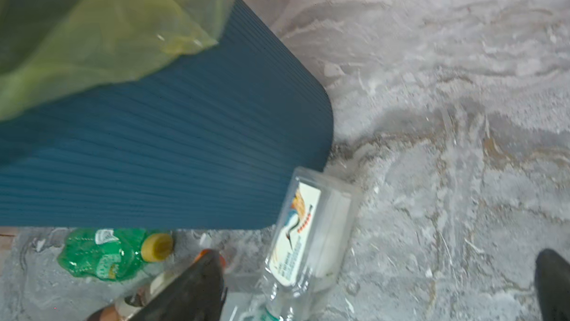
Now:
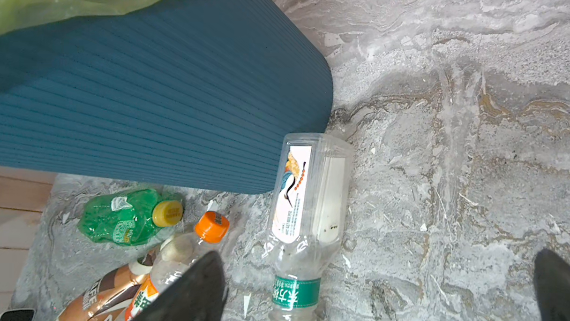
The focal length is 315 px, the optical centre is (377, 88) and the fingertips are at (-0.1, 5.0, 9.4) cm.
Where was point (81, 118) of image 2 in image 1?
[85, 181]
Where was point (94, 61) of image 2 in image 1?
[101, 124]
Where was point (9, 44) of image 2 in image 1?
[18, 118]
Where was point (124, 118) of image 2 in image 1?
[129, 176]
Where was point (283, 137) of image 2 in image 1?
[290, 175]
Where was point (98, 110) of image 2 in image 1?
[103, 172]
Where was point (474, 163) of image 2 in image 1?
[479, 208]
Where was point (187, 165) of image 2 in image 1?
[183, 212]
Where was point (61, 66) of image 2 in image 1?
[67, 133]
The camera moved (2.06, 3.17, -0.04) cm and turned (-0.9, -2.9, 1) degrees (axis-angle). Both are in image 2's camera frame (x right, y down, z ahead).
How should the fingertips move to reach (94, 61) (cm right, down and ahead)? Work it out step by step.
Match in image 1: (101, 124)
Lens distortion: small
Without the rotation = (101, 124) rotated by (0.9, 2.9, -1) degrees = (129, 122)
Shift in y = 122 - 61 = 61 px
Pixels from centre = 122 - 88 = 34 px
Depth = (focal length × move down - pixels from centre × move ahead) / shift = (315 × 3.17 - 34 × (-0.04)) / 61 = (998.55 - (-1.36)) / 61 = 999.91 / 61 = 16.4 cm
Right of the camera = (x - centre x) × depth / focal length = (94 - 377) × 16.4 / 315 = -14.7 cm
Down from the camera = (y - centre y) × depth / focal length = (61 - 88) × 16.4 / 315 = -1.4 cm
Offset = (right, down, depth) - fingertips = (-14.7, -1.4, 16.4) - (-0.1, 5.0, 9.4) = (-14.6, -6.4, 7.0) cm
Would closing now pinch that exact spot? no
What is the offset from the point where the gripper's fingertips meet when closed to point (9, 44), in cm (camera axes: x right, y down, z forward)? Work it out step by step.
Match in image 1: (18, 118)
Lens distortion: small
Without the rotation = (18, 118) rotated by (0.9, 2.9, -1) degrees = (54, 117)
Shift in y = 117 - 44 = 73 px
Pixels from centre = 117 - 88 = 29 px
Depth = (focal length × move down - pixels from centre × move ahead) / shift = (315 × 3.17 - 29 × (-0.04)) / 73 = (998.55 - (-1.16)) / 73 = 999.71 / 73 = 13.7 cm
Right of the camera = (x - centre x) × depth / focal length = (9 - 377) × 13.7 / 315 = -16.0 cm
Down from the camera = (y - centre y) × depth / focal length = (44 - 88) × 13.7 / 315 = -1.9 cm
Offset = (right, down, depth) - fingertips = (-16.0, -1.9, 13.7) - (-0.1, 5.0, 9.4) = (-15.9, -6.9, 4.3) cm
Would closing now pinch that exact spot? no
